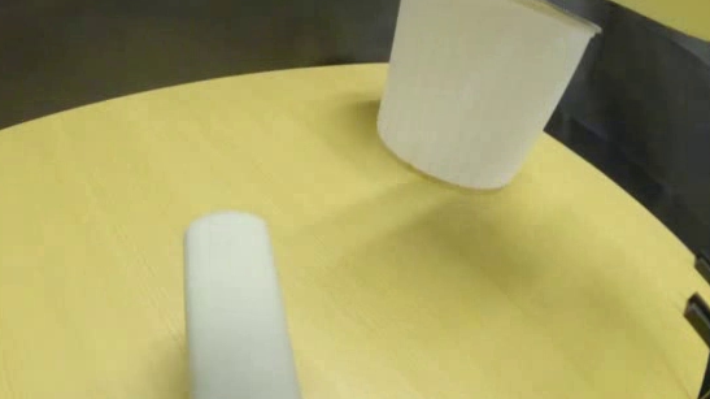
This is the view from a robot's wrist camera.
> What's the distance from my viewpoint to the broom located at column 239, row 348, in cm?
12.0 centimetres
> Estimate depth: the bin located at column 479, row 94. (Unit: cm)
37.4 centimetres
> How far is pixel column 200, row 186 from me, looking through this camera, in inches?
14.7 inches
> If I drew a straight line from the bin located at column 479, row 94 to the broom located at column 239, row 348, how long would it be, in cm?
34.5 centimetres
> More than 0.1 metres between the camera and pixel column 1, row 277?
Yes
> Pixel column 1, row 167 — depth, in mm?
327 millimetres
